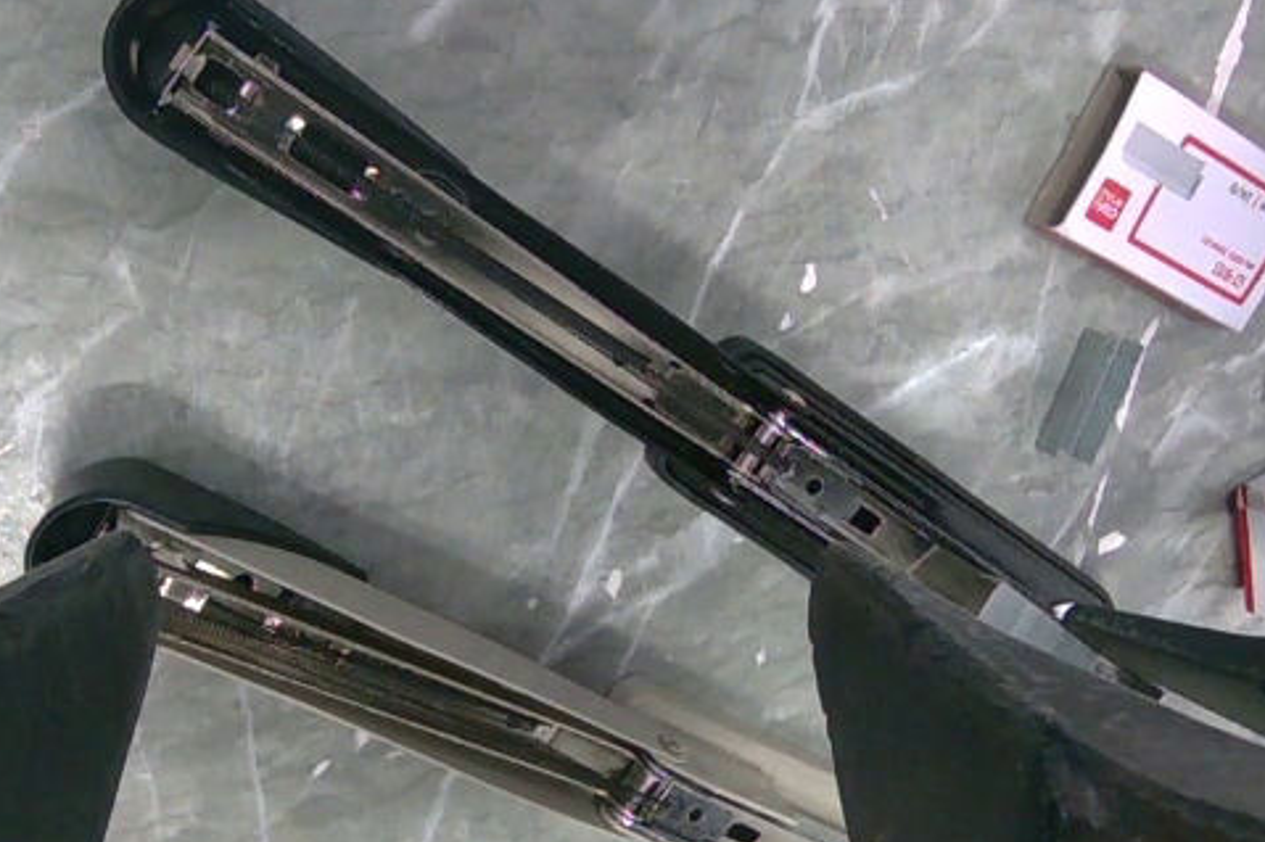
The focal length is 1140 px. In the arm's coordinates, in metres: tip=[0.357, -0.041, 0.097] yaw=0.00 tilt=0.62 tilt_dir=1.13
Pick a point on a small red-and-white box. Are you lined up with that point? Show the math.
Small red-and-white box: at (1168, 199)
Going straight down, the gripper lands at: (368, 361)
Offset right in the picture ~ 0.183 m
Offset up in the picture ~ 0.028 m
Picture right, in the arm's axes = (cos(yaw), sin(yaw)) = (cos(0.00), sin(0.00)) = (1.000, 0.000)
Picture up, in the arm's axes = (-sin(yaw), cos(yaw)) = (0.000, 1.000)
Move = offset right * picture right + offset up * picture up = 0.183 * (1.000, 0.000) + 0.028 * (0.000, 1.000) = (0.183, 0.028) m
Goal = tip + move = (0.357, -0.041) + (0.183, 0.028) = (0.540, -0.013) m
Distance to move = sqrt(0.183**2 + 0.028**2) = 0.185 m
Lined up (within 0.02 m)? 0.185 >= 0.02, so no
